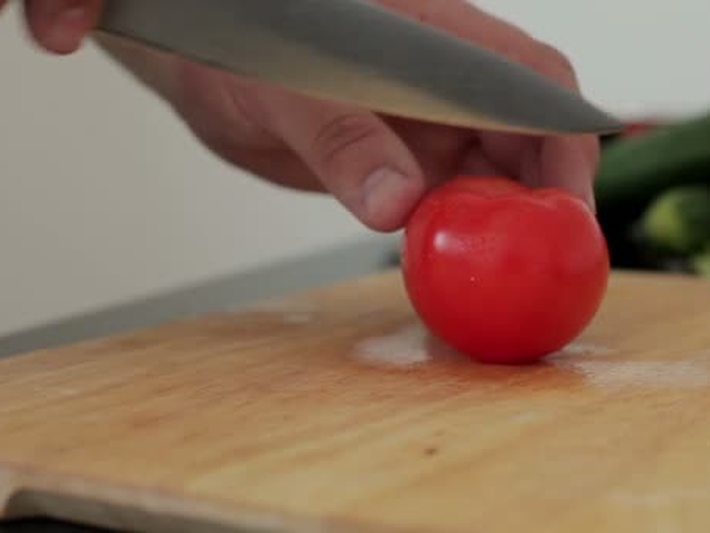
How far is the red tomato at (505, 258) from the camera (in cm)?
67.4
